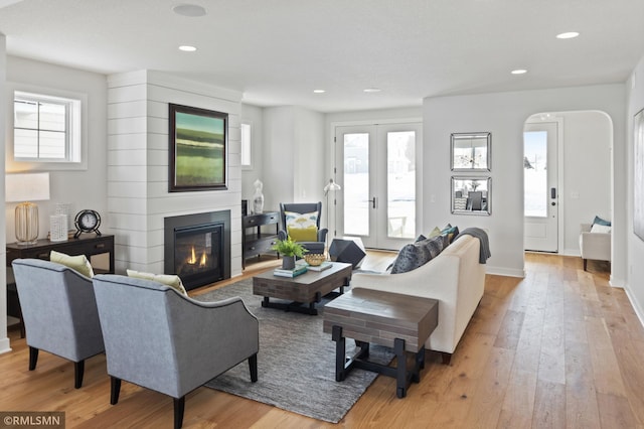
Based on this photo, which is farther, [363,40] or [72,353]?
[363,40]

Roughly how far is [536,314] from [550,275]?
2.03 meters

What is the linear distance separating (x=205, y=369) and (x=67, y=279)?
108 cm

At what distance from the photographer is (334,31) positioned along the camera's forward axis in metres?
3.53

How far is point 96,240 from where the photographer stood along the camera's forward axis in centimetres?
446

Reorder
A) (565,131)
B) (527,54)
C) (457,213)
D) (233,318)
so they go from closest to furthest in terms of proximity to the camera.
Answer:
(233,318), (527,54), (457,213), (565,131)

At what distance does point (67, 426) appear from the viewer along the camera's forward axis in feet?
8.04

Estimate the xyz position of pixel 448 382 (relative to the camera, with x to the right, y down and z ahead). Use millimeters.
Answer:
(858, 1139, 2994)

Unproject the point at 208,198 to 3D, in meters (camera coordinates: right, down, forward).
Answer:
(-1.46, -0.20, 5.66)

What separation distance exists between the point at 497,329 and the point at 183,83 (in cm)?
431

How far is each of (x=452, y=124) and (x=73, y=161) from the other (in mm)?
4914

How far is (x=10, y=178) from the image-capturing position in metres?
3.93

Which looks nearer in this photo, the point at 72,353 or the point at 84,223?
the point at 72,353

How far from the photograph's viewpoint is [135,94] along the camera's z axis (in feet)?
15.9

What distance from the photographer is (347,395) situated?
2762 mm

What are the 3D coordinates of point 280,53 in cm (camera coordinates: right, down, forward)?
(-40, -153, 419)

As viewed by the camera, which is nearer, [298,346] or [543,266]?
[298,346]

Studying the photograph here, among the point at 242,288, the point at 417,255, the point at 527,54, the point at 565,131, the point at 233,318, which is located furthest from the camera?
the point at 565,131

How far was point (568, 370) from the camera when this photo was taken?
317 cm

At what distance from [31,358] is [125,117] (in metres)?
2.74

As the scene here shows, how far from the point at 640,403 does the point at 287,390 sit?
7.15 feet

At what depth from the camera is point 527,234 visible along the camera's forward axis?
316 inches

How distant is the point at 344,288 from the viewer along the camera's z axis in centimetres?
535
